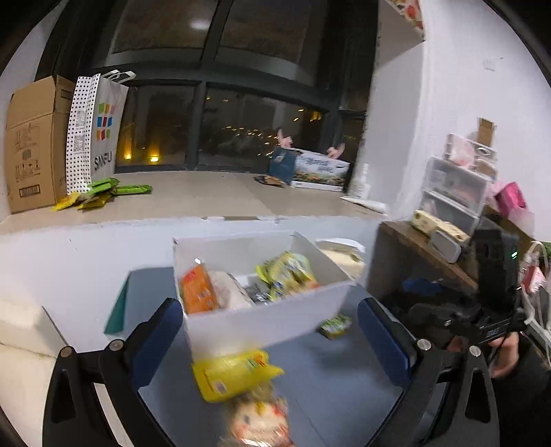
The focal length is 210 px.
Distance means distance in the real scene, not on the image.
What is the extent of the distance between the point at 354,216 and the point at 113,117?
1003 mm

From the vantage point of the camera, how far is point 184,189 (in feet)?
2.051

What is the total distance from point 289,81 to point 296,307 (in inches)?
40.60

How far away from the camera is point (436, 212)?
0.752m

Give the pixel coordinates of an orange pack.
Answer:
(198, 289)

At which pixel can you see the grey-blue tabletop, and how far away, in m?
(344,378), 0.289 m

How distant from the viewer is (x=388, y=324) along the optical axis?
3.16 inches

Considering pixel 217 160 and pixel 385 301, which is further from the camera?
pixel 385 301

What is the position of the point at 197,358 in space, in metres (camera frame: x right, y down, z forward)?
(-0.114, 0.183, 0.272)

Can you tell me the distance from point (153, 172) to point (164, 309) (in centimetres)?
89.4

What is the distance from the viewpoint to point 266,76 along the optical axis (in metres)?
0.784

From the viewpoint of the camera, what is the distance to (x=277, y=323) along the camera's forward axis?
1.012 ft

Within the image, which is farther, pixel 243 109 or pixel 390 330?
pixel 243 109

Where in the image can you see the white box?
[269,323]

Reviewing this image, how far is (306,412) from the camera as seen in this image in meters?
0.230

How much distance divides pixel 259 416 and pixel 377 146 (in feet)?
3.341

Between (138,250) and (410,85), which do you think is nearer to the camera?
(138,250)

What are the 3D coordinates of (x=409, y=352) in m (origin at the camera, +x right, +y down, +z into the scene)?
(0.054, 0.045, 0.061)

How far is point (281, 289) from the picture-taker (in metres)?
0.375

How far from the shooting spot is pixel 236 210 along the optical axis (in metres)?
0.534
